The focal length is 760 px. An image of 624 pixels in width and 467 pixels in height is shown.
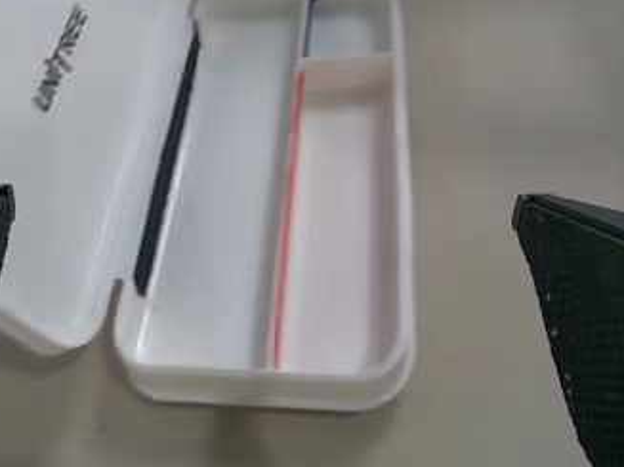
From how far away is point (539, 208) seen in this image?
0.104 metres

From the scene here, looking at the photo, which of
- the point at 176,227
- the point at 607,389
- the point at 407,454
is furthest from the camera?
the point at 176,227

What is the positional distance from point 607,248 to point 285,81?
0.220 m

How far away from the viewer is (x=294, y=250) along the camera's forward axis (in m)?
0.247

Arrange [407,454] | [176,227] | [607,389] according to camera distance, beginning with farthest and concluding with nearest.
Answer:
[176,227]
[407,454]
[607,389]

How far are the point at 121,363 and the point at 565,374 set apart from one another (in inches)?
6.48

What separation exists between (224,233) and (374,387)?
0.250 feet

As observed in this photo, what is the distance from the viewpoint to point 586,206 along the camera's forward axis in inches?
3.87

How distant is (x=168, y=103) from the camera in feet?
0.920

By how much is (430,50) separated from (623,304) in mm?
228

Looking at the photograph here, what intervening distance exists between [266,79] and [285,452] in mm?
147

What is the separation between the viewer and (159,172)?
26.2 centimetres

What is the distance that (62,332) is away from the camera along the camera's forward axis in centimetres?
20.7

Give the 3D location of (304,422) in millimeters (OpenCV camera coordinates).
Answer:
(-3, 53, 217)

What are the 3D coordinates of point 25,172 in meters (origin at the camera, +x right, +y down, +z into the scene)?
(-0.085, -0.018, 0.215)

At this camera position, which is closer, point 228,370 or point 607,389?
point 607,389

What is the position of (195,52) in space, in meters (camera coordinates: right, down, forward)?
(-0.048, -0.075, 0.304)

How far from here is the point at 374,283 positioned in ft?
0.778

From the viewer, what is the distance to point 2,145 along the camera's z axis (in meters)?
0.209

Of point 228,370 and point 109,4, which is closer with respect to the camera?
point 228,370

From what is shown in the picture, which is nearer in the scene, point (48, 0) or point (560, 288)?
point (560, 288)

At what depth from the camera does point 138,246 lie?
0.796ft

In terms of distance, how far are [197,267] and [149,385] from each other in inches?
1.72
